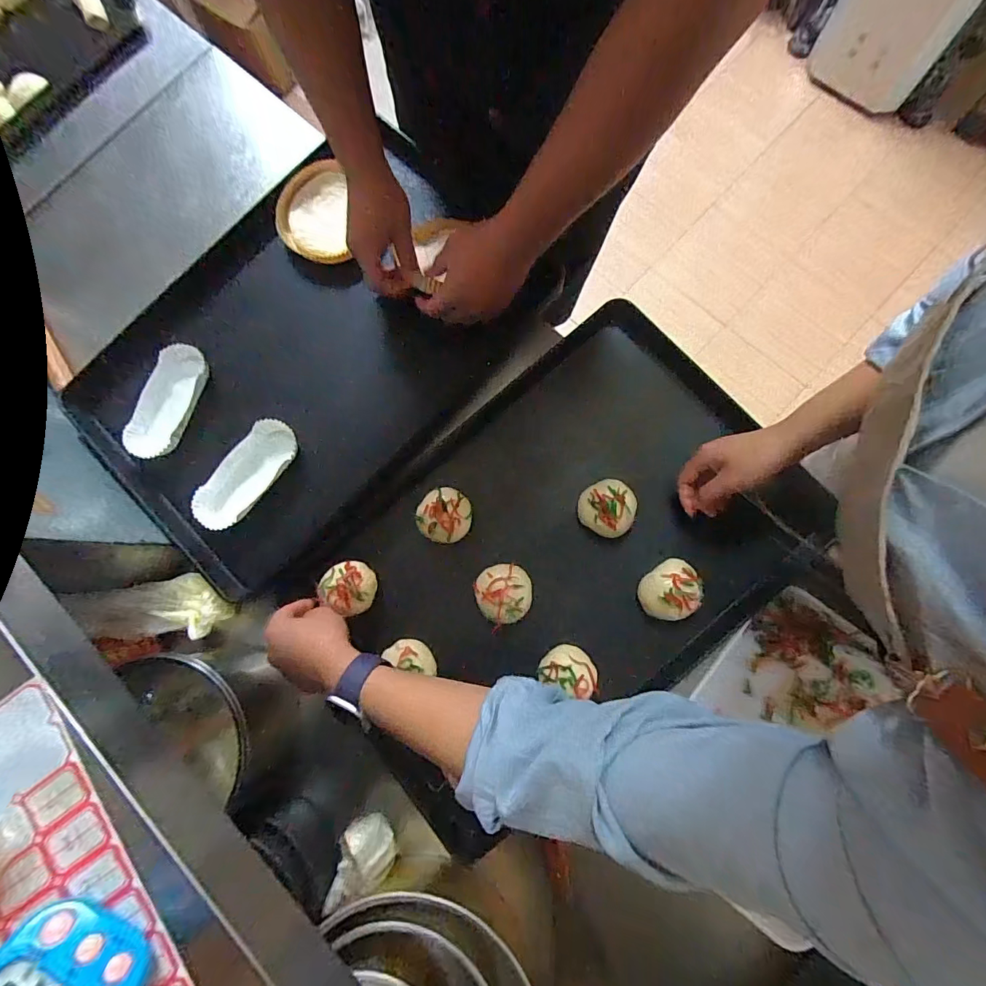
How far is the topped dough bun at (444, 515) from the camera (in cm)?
55.0
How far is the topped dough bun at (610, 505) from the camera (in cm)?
52.9
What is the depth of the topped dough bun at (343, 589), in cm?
54.7
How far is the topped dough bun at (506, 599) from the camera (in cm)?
52.9
